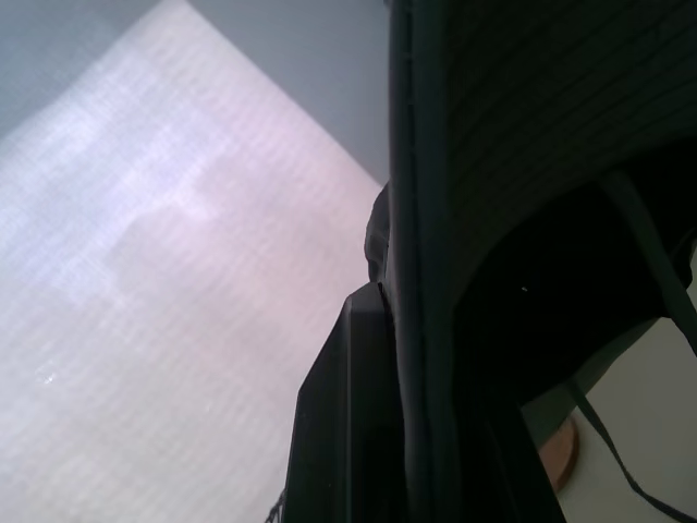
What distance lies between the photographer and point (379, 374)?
65mm

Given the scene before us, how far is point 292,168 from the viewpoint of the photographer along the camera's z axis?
0.54 metres

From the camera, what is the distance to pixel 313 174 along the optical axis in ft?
1.79

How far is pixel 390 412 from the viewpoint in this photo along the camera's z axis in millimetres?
61

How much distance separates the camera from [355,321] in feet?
0.24

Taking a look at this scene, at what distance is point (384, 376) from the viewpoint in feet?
0.21

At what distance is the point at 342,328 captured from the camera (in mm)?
79
